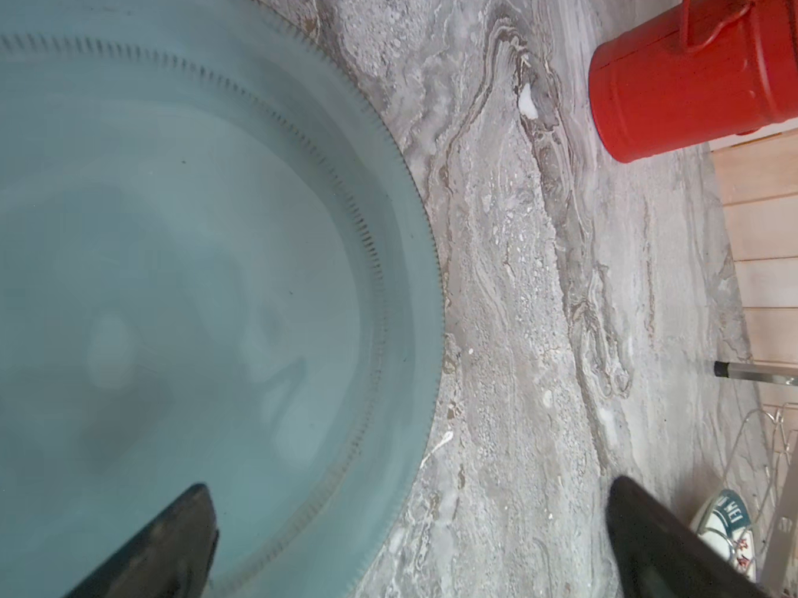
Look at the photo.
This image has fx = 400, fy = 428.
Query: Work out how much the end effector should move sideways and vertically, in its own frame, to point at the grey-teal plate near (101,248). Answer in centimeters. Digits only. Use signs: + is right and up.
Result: -9.7, 3.9
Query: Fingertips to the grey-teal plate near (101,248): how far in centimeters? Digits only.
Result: 11.8
